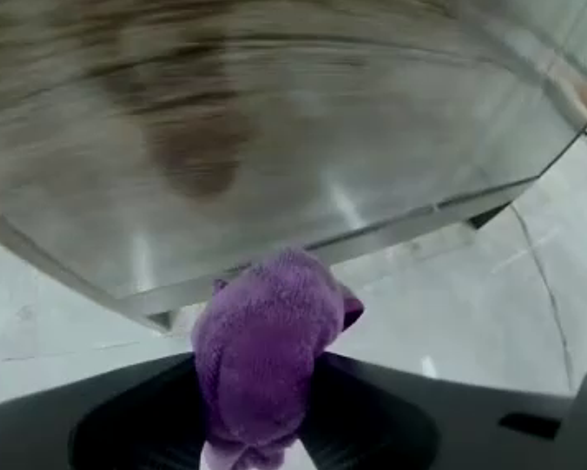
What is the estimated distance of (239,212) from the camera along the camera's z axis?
150 mm

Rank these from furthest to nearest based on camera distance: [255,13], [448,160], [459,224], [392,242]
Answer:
[459,224]
[392,242]
[448,160]
[255,13]

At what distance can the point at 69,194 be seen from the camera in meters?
0.084

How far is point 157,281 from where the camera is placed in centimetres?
18.9

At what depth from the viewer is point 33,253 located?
0.098 m

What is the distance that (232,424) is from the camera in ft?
0.240

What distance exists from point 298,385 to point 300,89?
0.109m

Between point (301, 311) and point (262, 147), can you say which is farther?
point (262, 147)

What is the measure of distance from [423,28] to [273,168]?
9.4 centimetres

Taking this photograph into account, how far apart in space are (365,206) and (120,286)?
21.7 cm

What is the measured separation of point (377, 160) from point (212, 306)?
134mm

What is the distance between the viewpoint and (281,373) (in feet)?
0.245

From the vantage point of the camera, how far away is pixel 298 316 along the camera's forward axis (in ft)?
0.268

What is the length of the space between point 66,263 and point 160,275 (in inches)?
2.91

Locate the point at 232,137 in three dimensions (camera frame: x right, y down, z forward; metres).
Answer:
(-0.025, -0.042, 0.098)

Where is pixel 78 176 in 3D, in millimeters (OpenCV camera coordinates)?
(-90, -25, 79)

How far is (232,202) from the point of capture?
0.140 m

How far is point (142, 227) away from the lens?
0.125 metres

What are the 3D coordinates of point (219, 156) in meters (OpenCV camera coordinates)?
(-0.033, -0.036, 0.106)

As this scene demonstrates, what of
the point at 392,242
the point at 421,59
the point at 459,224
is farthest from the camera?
the point at 459,224

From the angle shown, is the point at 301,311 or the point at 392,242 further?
the point at 392,242

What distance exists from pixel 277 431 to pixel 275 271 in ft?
0.191
